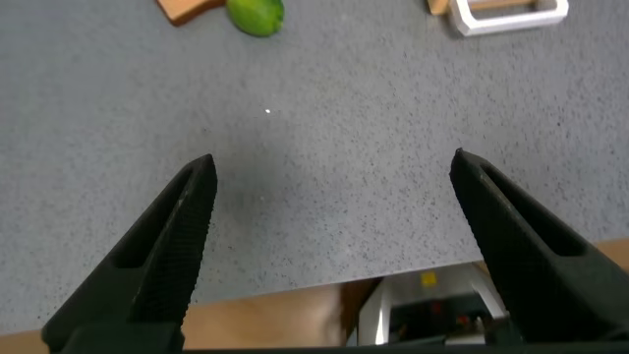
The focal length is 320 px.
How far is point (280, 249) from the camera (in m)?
0.39
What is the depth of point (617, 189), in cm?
40.8
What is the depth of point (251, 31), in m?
0.45
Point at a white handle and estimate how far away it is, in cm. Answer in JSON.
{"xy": [543, 20], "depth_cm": 42.1}
